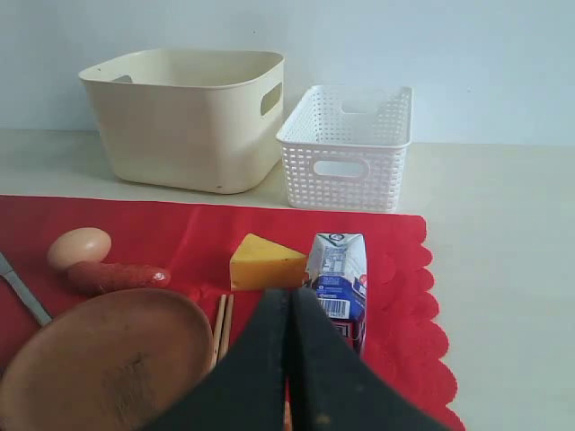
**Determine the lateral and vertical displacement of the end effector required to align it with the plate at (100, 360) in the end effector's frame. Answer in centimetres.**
left 13.9 cm, down 15.9 cm

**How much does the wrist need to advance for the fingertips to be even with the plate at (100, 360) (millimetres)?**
173 mm

